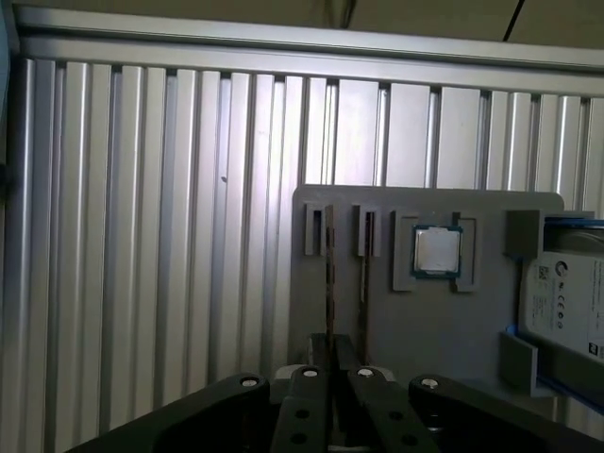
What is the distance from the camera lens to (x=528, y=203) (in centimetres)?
27.9

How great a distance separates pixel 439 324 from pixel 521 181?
12.7 cm

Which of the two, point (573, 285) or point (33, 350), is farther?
point (33, 350)

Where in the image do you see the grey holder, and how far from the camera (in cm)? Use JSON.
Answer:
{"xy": [444, 331], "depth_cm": 27.9}

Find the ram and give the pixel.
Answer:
[331,274]

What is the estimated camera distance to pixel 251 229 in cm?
27.8

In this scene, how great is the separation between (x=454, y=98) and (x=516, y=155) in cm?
6.5

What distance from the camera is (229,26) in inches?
10.68

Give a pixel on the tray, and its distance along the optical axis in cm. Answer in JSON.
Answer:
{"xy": [425, 331], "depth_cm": 27.8}

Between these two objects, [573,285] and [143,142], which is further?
[143,142]

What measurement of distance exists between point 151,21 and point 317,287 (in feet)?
0.752

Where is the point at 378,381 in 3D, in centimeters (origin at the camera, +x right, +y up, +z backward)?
(2.2, -4.4, -10.9)

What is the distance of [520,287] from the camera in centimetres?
27.9

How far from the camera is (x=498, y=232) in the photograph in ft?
0.910

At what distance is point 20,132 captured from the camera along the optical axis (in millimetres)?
269

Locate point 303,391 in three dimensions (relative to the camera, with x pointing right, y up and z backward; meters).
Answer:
(0.000, -0.044, -0.102)

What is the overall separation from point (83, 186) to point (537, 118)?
34.7 cm

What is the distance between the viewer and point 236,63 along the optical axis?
0.274 meters

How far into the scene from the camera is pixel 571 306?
0.227 meters
